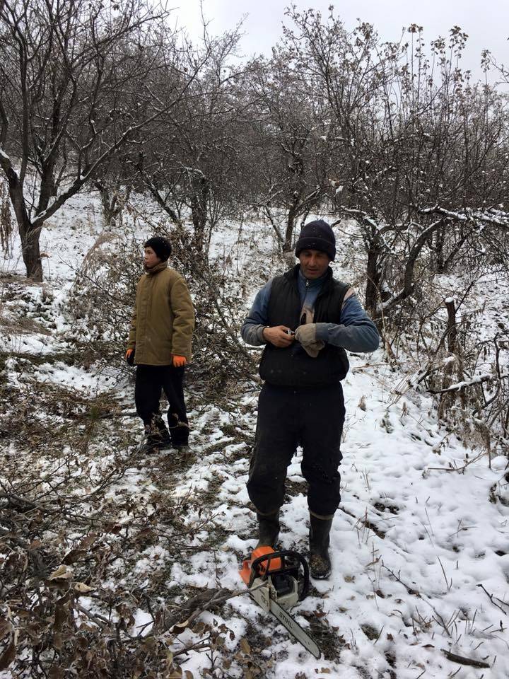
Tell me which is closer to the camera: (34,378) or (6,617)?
(6,617)

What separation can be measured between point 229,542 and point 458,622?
1365 mm

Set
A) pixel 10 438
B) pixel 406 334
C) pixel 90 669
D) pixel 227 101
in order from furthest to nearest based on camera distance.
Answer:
pixel 227 101 → pixel 406 334 → pixel 10 438 → pixel 90 669

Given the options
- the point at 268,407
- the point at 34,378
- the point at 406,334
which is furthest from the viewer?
the point at 406,334

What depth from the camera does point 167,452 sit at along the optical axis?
13.0 feet

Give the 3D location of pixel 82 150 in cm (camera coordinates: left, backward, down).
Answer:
(276, -690, -303)

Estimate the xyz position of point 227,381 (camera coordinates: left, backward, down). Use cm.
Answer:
(33, -541, 53)

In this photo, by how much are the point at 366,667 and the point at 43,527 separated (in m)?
1.89

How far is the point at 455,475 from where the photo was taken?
11.8 ft

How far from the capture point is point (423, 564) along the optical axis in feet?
8.87

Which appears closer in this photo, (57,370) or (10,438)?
(10,438)

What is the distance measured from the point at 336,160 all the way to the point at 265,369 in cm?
819

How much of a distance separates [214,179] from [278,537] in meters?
9.24

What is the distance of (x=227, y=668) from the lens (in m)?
1.85

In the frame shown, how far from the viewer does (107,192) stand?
12570 millimetres

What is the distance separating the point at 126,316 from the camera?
220 inches

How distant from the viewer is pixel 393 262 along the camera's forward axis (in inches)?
306

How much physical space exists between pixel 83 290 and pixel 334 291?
19.1ft

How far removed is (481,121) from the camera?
7.75 m

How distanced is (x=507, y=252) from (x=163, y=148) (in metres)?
8.52

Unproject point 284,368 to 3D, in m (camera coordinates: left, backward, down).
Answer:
(-0.16, -2.30, 0.15)

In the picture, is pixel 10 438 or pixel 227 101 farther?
pixel 227 101

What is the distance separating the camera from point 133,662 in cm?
175
